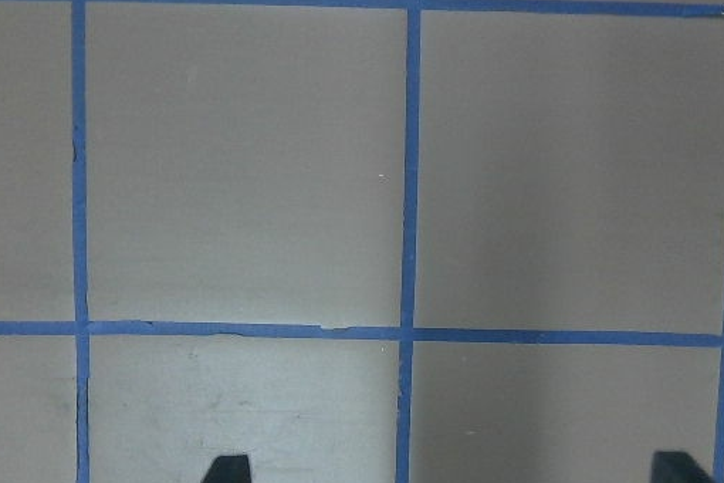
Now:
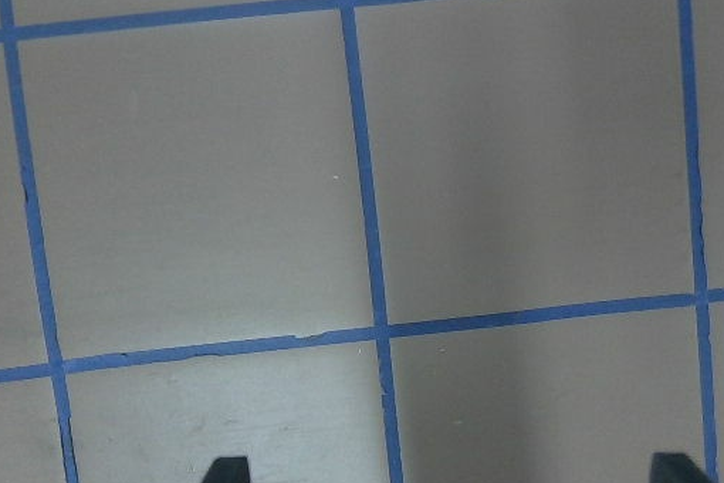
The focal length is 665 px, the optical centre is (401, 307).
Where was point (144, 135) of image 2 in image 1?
[197, 110]
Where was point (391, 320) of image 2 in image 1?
[416, 323]
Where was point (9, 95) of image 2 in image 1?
[71, 54]
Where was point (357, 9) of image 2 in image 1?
[423, 11]
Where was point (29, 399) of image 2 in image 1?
[50, 355]
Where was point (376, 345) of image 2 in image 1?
[399, 346]
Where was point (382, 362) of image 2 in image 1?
[403, 364]
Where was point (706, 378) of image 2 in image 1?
[722, 421]
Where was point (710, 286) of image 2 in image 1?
out of view
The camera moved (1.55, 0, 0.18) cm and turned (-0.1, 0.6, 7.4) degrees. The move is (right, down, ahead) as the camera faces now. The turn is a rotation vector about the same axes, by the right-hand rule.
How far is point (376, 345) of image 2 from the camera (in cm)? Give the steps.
Same point in image 1: (399, 346)
Lens distortion: small
Corrected for the turn = (399, 346) rotated by (0.1, -0.6, -7.4) degrees = (397, 345)
Disparity in x = 397 - 376 = 21 px
Pixels from centre = 397 - 401 = -4 px
Depth = (focal length × move right - pixels from centre × move ahead) / disparity = (665 × 1.55 - (-4) × 0.18) / 21 = (1030.75 - (-0.72)) / 21 = 1031.47 / 21 = 49.1 cm
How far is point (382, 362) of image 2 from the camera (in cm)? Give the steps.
Same point in image 1: (403, 364)
Lens distortion: small
Corrected for the turn = (403, 364) rotated by (0.1, -0.6, -7.4) degrees = (403, 363)
Disparity in x = 403 - 382 = 21 px
Pixels from centre = 403 - 401 = 2 px
Depth = (focal length × move right - pixels from centre × move ahead) / disparity = (665 × 1.55 - 2 × 0.18) / 21 = (1030.75 - 0.36) / 21 = 1030.39 / 21 = 49.1 cm
